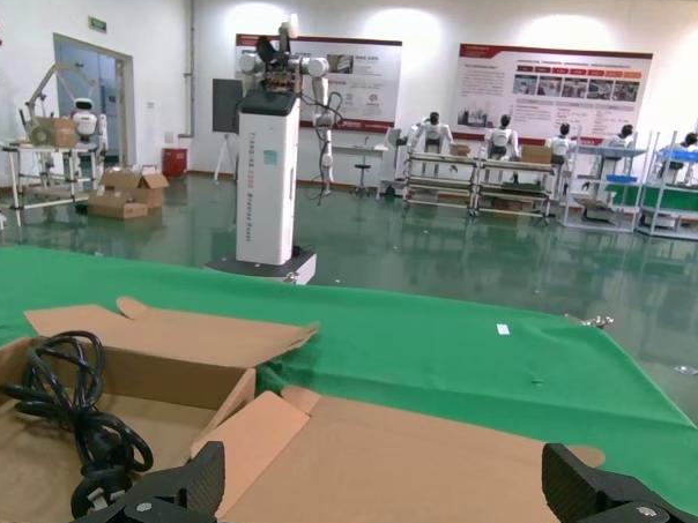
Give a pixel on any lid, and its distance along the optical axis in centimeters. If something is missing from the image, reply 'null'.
(x=439, y=448), 40.4 centimeters
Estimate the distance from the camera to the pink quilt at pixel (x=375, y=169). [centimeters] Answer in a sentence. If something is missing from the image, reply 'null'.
null
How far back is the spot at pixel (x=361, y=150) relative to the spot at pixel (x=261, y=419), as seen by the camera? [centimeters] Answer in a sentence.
The spot at pixel (x=361, y=150) sits 630.5 centimeters further back.
